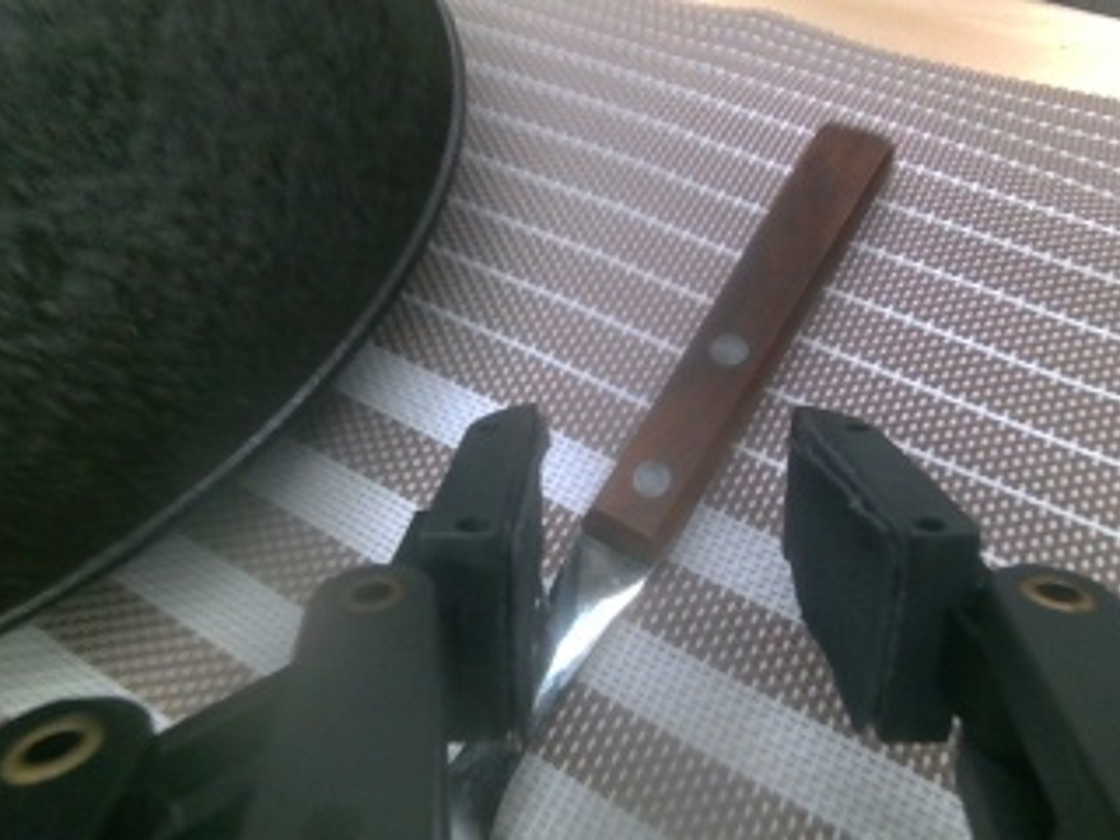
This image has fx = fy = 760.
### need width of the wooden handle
14 mm

